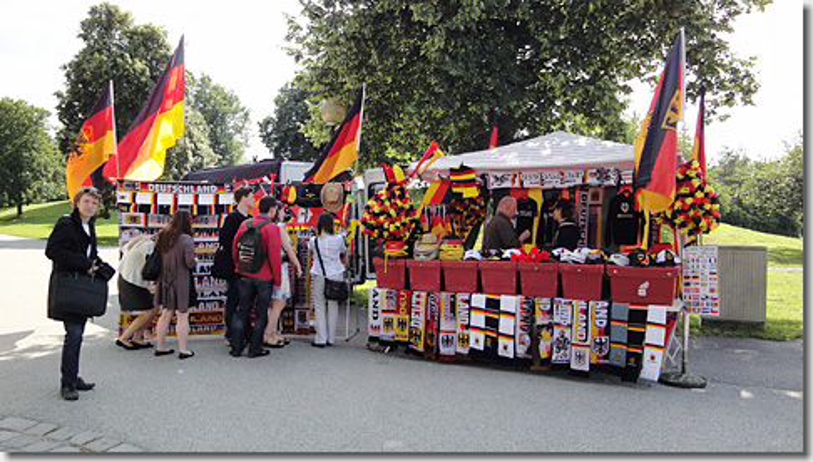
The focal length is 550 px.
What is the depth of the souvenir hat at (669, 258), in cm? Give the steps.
Edges: (654, 258), (680, 258)
True size ≈ 26.1 cm
Apparent size = 680 − 654 = 26 px
Depth = focal length × true size / apparent size = 550 × 26.1 / 26 = 552.1 cm
